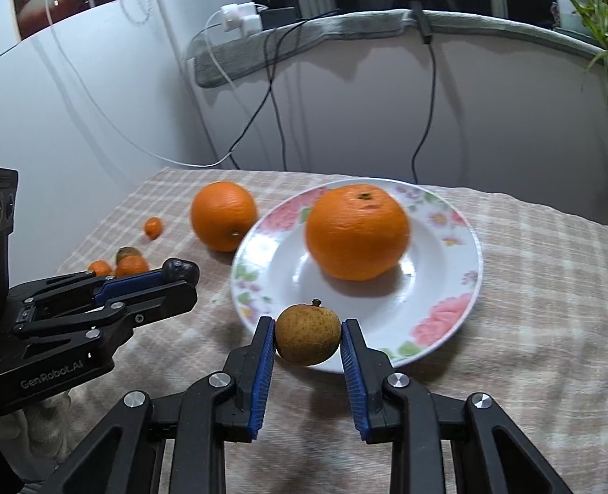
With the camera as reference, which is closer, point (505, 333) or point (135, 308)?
point (135, 308)

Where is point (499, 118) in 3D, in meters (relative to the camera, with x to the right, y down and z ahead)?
(0.277, -0.186, 0.302)

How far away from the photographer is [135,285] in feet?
0.51

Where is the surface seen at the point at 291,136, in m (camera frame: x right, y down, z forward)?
(-0.024, -0.211, 0.514)

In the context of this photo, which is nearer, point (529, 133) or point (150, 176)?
point (529, 133)

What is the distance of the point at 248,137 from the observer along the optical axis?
0.56 m

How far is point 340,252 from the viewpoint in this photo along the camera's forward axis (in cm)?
17.8

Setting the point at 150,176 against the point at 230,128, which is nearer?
the point at 150,176

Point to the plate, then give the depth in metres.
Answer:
(463, 277), 0.160 metres

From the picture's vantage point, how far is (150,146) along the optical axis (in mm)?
487

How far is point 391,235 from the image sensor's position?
0.17 meters

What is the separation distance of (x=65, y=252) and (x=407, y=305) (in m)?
0.52

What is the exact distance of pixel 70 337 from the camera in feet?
0.28

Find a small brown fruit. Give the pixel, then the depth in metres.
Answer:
[308, 339], 0.106 metres

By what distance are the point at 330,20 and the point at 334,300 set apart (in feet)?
1.26

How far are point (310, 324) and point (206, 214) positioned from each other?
0.555 ft

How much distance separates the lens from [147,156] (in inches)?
19.17

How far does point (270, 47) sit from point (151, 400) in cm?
49.0

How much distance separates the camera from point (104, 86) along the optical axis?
1.165ft
